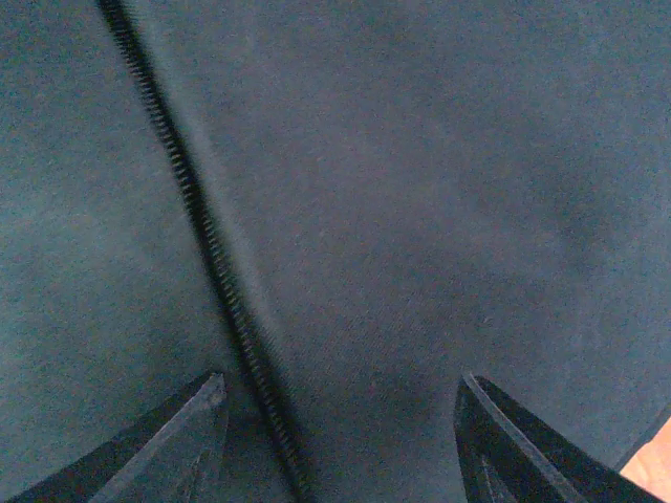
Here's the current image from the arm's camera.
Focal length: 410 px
How far does the spot at x=94, y=250 lie from the point of view of this shot?
A) 5.6 cm B) 13.5 cm C) 20.9 cm D) 8.7 cm
Answer: D) 8.7 cm
How far apart are the spot at x=295, y=114 and the spot at x=94, y=250 in real space, point to point?
A) 3.9 cm B) 5.5 cm
Answer: B) 5.5 cm
Camera distance of the spot at x=423, y=198?
A) 11.3 cm B) 5.7 cm
Answer: A) 11.3 cm
Not the pixel distance, the real one: how far is the spot at x=394, y=433 from the spot at x=238, y=89?
A) 3.6 cm B) 5.8 cm C) 9.3 cm D) 14.9 cm
Answer: C) 9.3 cm
If you measured straight from the spot at x=249, y=392 to the spot at x=423, y=198 with a ruler, what would you get?
A) 6.7 cm B) 4.6 cm
Answer: A) 6.7 cm
